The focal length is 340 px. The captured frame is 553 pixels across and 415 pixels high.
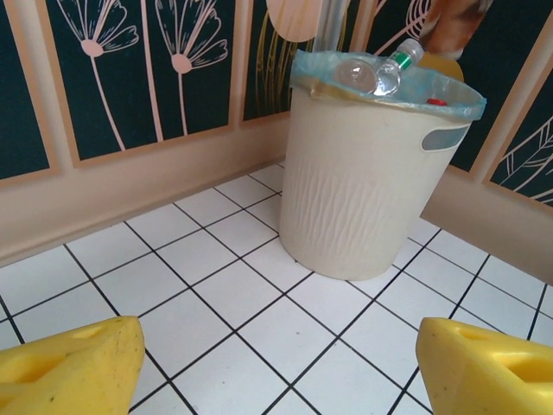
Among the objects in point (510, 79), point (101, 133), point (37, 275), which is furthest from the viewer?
point (510, 79)

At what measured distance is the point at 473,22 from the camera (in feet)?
2.04

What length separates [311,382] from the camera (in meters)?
0.41

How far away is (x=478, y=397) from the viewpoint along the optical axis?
2.63 inches

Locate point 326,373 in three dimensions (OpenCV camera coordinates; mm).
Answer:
(64, 203, 423)

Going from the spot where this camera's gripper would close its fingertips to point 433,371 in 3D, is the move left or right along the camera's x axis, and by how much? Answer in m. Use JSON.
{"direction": "right", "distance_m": 0.039}

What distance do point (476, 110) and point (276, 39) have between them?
467 mm

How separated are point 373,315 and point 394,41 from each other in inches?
22.50

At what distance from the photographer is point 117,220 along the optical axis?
607 mm

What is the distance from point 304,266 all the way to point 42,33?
1.604 feet

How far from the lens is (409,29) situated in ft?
2.30

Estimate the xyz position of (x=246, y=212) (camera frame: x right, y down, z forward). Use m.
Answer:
(-0.056, 0.005, 0.677)

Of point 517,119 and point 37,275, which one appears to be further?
point 517,119

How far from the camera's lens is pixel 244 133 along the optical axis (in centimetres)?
78.7

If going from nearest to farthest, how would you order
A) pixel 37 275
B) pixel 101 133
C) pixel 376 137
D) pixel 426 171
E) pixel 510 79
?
pixel 376 137 → pixel 426 171 → pixel 37 275 → pixel 101 133 → pixel 510 79

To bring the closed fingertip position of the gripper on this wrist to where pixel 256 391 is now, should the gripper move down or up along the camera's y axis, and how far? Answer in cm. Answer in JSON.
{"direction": "down", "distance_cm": 17.6}

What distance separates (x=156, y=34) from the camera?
533mm

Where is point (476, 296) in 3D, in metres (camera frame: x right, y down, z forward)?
(0.338, 0.145, 0.568)

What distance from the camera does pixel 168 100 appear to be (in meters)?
0.60

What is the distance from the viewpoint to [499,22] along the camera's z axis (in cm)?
60.1

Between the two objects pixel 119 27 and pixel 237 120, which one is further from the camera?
pixel 237 120

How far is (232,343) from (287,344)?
0.234 feet

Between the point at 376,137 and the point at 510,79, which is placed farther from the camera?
the point at 510,79

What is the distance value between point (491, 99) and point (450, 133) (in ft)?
1.09

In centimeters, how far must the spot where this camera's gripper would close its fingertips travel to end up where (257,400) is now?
34.4

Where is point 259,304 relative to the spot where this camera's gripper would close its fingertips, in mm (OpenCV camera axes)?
(-24, 104, 402)

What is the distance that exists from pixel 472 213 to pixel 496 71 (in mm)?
286
